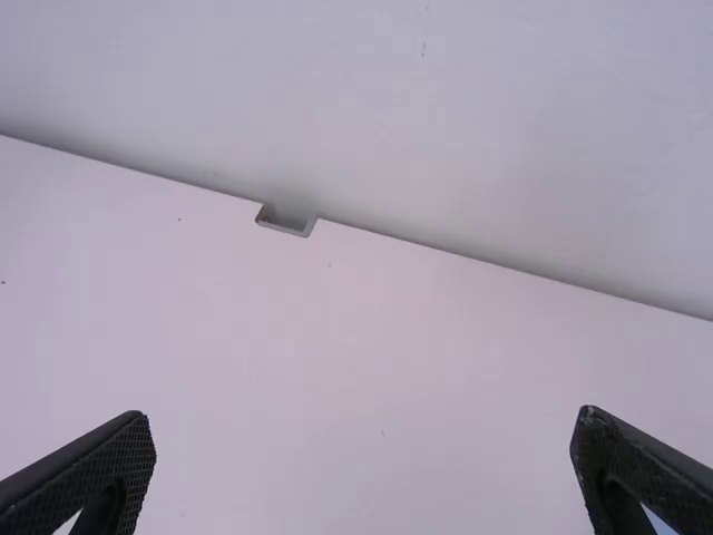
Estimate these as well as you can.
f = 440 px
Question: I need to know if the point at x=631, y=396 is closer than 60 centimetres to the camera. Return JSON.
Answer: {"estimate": true}

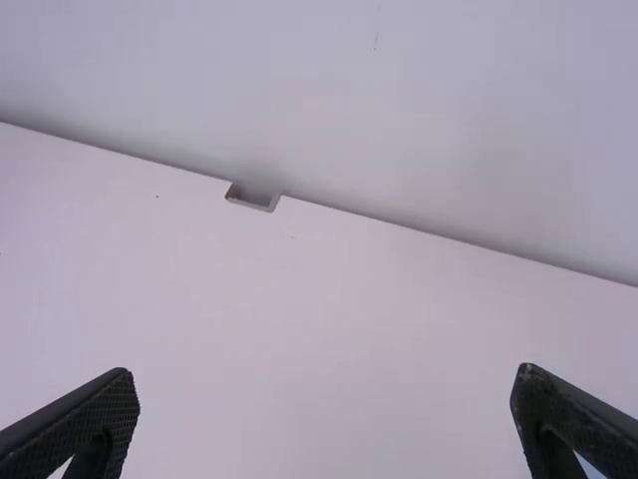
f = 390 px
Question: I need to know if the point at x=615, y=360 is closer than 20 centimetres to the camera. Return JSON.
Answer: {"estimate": false}

